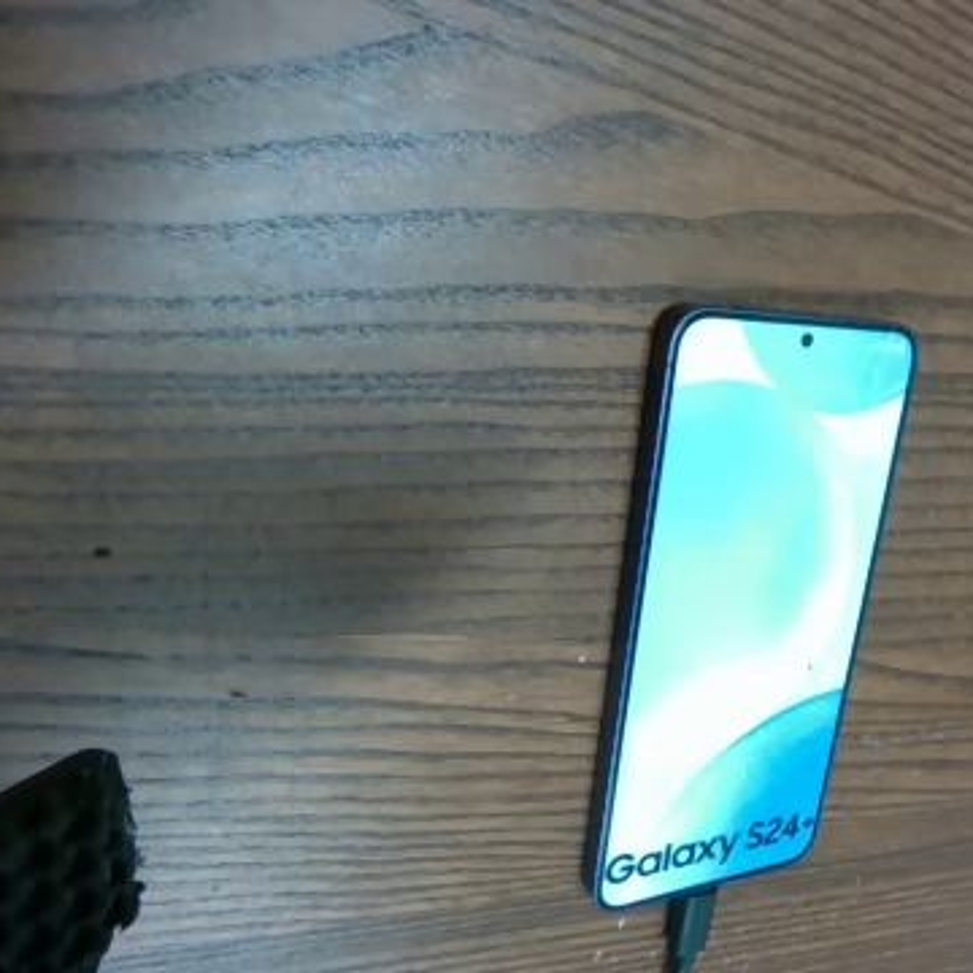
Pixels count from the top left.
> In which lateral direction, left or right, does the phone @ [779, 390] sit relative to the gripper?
right
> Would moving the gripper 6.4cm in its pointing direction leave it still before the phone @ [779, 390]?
yes
